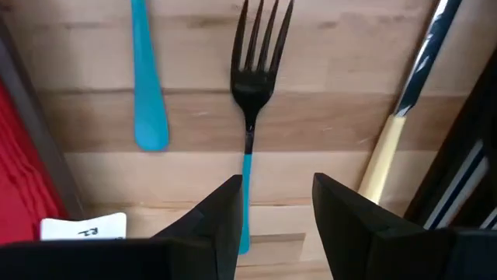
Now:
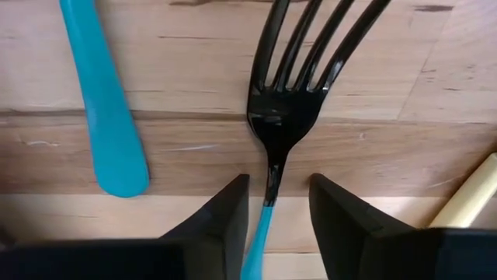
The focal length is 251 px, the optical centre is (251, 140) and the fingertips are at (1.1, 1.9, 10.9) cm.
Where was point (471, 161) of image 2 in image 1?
[379, 121]
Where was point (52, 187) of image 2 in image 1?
[107, 146]
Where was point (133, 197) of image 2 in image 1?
[158, 152]
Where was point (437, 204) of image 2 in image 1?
[365, 156]
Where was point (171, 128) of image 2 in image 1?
[185, 100]
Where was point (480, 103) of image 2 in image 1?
[372, 79]
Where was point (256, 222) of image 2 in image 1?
[241, 169]
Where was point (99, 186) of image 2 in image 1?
[136, 144]
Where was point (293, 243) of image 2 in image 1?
[271, 196]
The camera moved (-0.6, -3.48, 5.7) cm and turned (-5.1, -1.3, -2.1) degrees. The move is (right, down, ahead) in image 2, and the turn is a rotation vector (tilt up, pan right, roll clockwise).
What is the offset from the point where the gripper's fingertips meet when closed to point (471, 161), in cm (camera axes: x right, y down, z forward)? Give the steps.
In image 1: (379, 121)
Lens distortion: small
Without the rotation = (379, 121) rotated by (5.1, 1.3, 2.1) degrees = (389, 103)
Shift in x = 389 - 471 = -82 px
Pixels from centre = 389 - 251 = 138 px
Depth = (focal length × move right - pixels from centre × move ahead) / shift = (251 × (-0.6) - 138 × 5.7) / (-82) = (-150.6 - 786.6) / (-82) = -937.2 / (-82) = 11.4 cm
Right of the camera = (x - centre x) × depth / focal length = (471 - 251) × 11.4 / 251 = 10.0 cm
Down from the camera = (y - centre y) × depth / focal length = (161 - 140) × 11.4 / 251 = 1.0 cm
Offset = (right, down, depth) - fingertips = (10.0, 1.0, 11.4) - (1.1, 1.9, 10.9) = (8.9, -0.9, 0.5) cm
Would closing now pinch that exact spot? no
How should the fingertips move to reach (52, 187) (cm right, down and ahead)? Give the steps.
In image 1: (107, 146)
Lens distortion: small
Without the rotation = (107, 146) rotated by (5.1, 1.3, 2.1) degrees = (114, 119)
Shift in y = 119 - 187 = -68 px
Pixels from centre = 119 - 140 = -21 px
Depth = (focal length × move down - pixels from centre × move ahead) / shift = (251 × (-3.48) - (-21) × 5.7) / (-68) = (-873.48 - (-119.7)) / (-68) = -753.78 / (-68) = 11.1 cm
Right of the camera = (x - centre x) × depth / focal length = (52 - 251) × 11.1 / 251 = -8.8 cm
Down from the camera = (y - centre y) × depth / focal length = (187 - 140) × 11.1 / 251 = 2.1 cm
Offset = (right, down, depth) - fingertips = (-8.8, 2.1, 11.1) - (1.1, 1.9, 10.9) = (-9.9, 0.2, 0.2) cm
Would closing now pinch that exact spot? no
